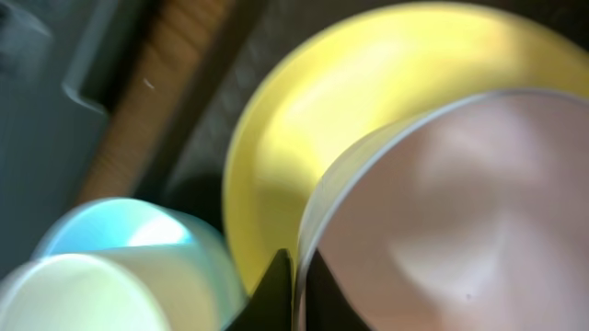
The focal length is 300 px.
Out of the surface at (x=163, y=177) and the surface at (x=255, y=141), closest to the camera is the surface at (x=255, y=141).
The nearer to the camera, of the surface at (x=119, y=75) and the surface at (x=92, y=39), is the surface at (x=92, y=39).
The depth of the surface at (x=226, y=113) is 19.1 centimeters.
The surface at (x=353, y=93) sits 16.5 centimeters from the camera.
